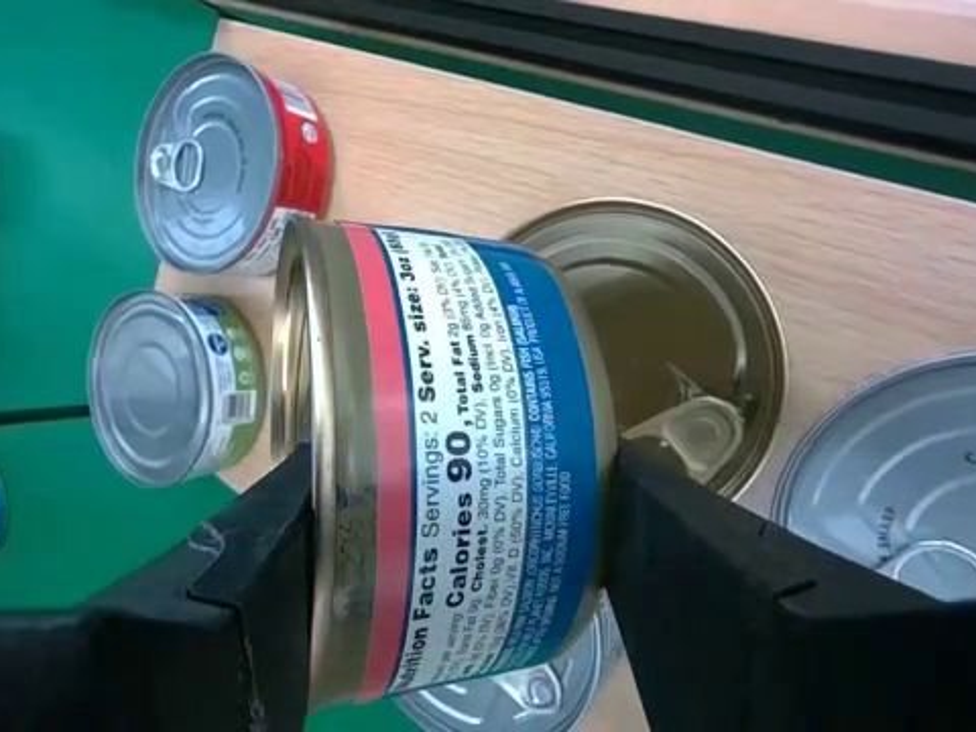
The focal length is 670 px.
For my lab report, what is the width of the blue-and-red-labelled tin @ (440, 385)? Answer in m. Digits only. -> 0.044
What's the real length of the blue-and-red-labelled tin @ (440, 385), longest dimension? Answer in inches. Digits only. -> 2.8
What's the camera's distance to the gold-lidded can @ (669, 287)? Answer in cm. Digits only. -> 17.9
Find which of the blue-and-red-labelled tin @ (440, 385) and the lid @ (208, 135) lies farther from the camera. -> lid
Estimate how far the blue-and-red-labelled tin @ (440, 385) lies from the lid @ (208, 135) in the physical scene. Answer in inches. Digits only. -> 8.3
